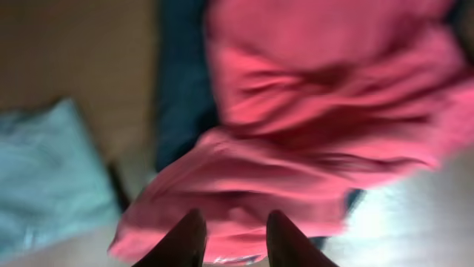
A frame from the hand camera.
Query: Determine the axial distance between the fingertips and the blue fabric seen at x=58, y=202. Use centimeters. Round it. Reply in plain English.
Result: Approx. 18 cm.
Query: Side of the blue fabric seen at x=58, y=202 with respect to the end effector: left or right? Reply in plain English.
Result: Left, that's it.
